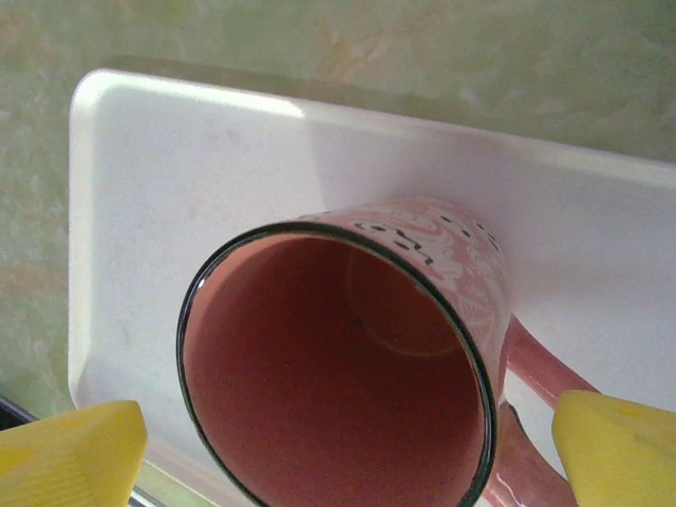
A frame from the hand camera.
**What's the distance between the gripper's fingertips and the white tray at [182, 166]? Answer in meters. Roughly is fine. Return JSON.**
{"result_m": 0.21}

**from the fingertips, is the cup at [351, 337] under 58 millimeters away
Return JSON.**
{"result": false}

